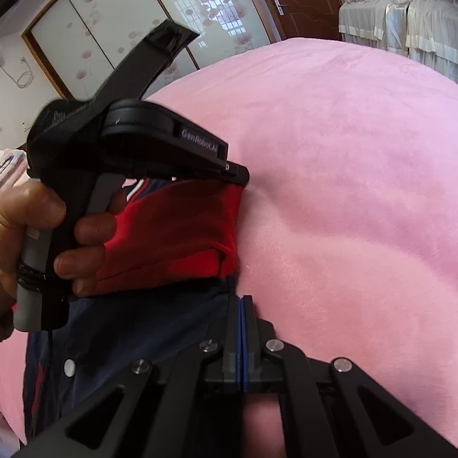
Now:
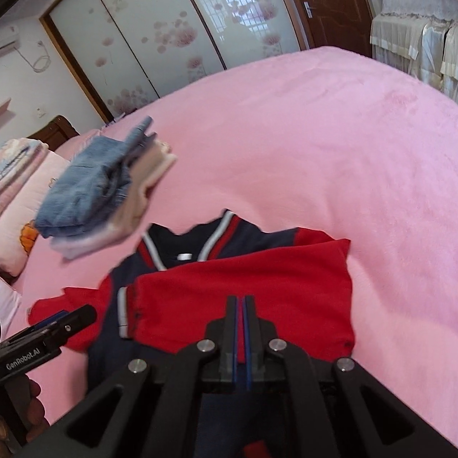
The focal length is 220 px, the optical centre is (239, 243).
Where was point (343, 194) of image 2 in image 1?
[255, 134]
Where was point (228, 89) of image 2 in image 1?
[191, 84]
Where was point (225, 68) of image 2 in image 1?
[197, 69]
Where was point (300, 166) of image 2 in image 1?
[223, 124]
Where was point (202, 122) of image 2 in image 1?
hidden
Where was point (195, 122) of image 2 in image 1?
hidden
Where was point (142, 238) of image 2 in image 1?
hidden
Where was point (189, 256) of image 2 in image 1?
hidden
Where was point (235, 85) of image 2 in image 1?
[198, 80]
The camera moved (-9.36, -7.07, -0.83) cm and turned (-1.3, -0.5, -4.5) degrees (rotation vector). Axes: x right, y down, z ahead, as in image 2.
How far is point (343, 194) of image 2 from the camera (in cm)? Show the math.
In image 1: (255, 134)
Lens distortion: too large to triangulate
Depth by eye ≈ 23.7 cm
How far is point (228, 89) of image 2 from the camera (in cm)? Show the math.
In image 1: (191, 84)
Lens distortion: too large to triangulate
Depth by eye ≈ 69.3 cm
